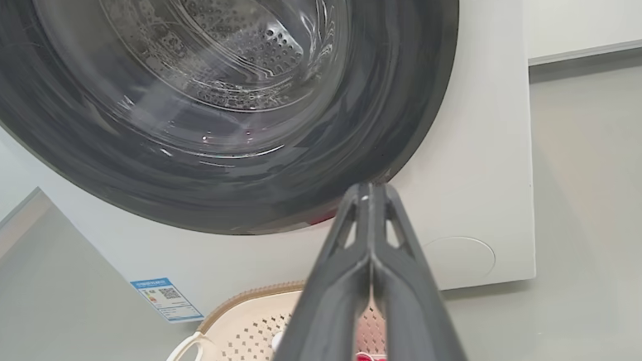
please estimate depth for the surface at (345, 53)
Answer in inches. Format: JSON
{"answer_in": 16.1}
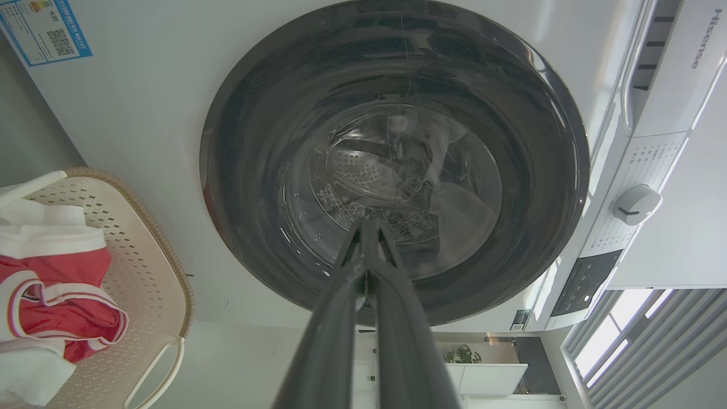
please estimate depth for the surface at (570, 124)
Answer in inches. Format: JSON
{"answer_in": 11.3}
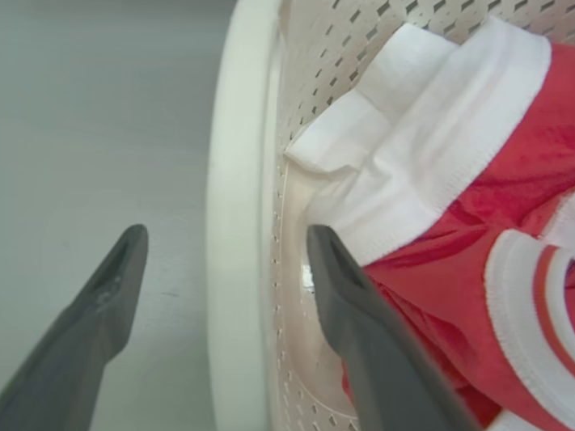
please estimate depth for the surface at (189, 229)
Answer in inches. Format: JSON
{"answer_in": 9.5}
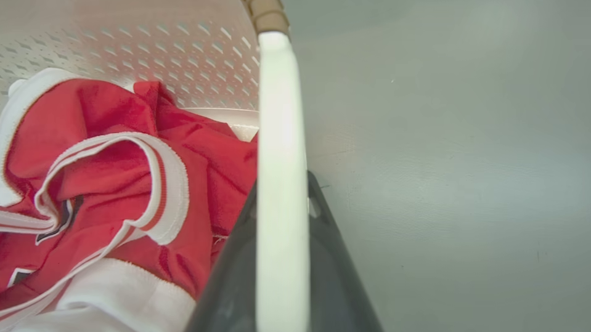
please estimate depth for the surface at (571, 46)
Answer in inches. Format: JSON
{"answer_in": 12.8}
